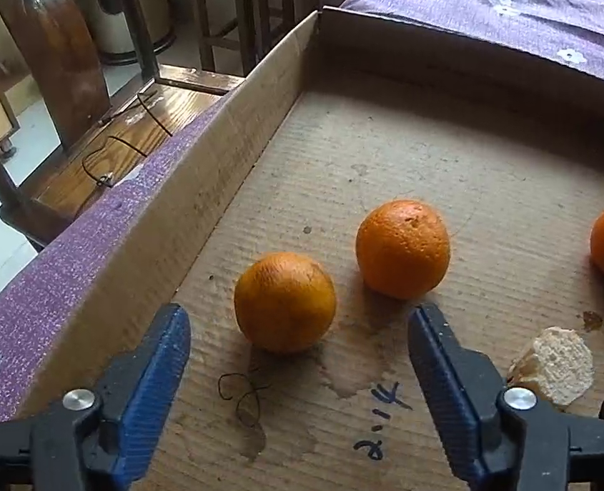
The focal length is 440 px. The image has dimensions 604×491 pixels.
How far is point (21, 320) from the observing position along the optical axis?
0.16m

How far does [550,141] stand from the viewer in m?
0.23

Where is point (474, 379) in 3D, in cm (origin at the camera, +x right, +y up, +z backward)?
(3.6, -2.9, -8.4)

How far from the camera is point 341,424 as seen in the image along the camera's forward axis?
13.6 centimetres

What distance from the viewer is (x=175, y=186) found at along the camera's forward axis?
0.505ft

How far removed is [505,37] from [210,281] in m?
0.32

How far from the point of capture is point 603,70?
11.41 inches

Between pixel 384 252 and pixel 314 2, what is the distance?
124.6 centimetres

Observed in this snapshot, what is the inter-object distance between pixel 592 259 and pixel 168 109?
641 millimetres

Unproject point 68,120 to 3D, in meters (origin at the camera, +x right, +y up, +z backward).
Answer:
(-0.367, 0.188, -0.599)

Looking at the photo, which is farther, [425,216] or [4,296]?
[4,296]

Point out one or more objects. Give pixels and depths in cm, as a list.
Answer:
- shallow cardboard tray (271,86): 21.0 cm

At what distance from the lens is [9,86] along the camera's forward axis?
1.44m

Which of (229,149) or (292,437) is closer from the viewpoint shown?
(292,437)

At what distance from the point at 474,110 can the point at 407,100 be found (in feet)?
0.14

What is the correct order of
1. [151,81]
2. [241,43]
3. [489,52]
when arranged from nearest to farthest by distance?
[489,52], [151,81], [241,43]

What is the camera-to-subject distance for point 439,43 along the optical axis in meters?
0.24

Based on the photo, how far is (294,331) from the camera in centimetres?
13.3
